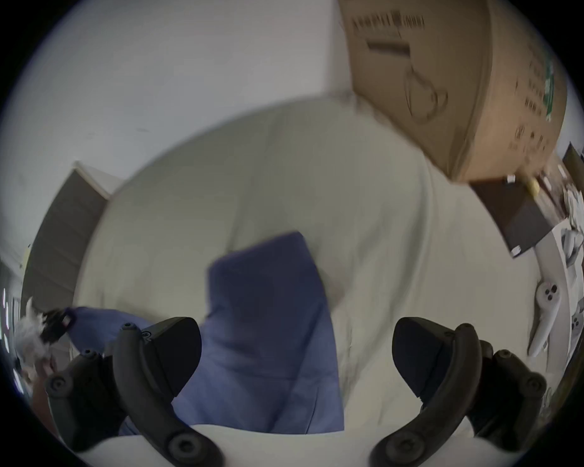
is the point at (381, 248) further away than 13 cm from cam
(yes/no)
Yes
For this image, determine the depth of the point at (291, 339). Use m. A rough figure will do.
0.17
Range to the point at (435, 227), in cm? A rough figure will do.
19
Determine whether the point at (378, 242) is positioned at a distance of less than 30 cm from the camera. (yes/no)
Yes
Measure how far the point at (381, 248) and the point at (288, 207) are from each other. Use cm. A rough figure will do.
14
